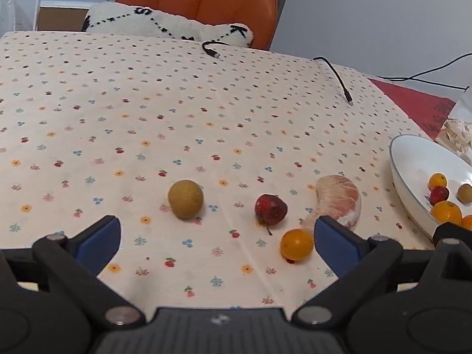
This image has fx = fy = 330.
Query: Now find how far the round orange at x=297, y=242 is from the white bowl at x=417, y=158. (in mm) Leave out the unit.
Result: 261
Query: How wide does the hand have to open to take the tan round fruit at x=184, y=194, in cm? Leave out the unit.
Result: 2.5
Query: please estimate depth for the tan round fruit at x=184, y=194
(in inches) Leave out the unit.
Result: 9.1
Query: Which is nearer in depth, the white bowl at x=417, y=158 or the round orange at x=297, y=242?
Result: round orange
